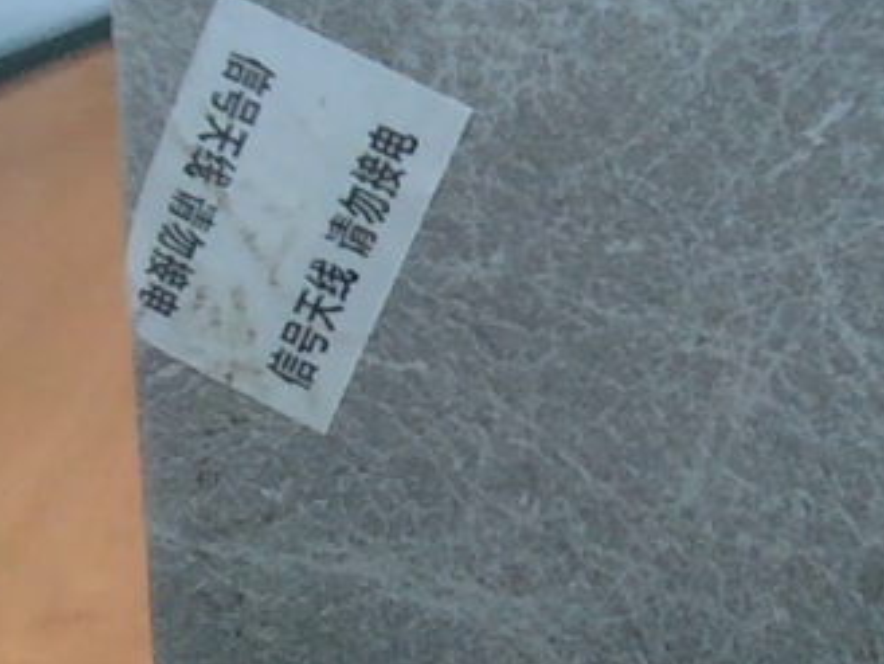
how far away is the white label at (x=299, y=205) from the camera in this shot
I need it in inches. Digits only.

2.8

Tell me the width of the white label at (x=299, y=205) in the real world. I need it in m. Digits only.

0.019

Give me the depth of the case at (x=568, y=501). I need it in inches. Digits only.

2.9

